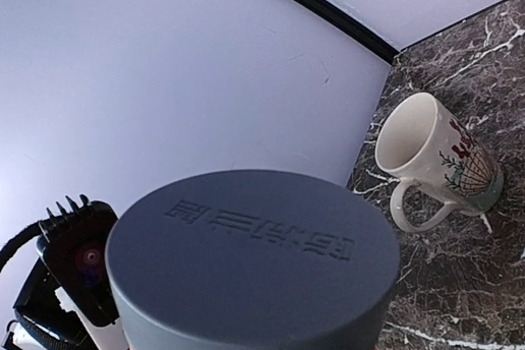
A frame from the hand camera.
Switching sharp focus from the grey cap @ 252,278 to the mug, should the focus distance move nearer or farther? farther
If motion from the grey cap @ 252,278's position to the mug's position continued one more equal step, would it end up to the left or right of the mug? right
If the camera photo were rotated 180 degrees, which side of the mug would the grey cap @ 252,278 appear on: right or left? right
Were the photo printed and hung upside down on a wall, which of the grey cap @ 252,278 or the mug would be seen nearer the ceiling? the grey cap
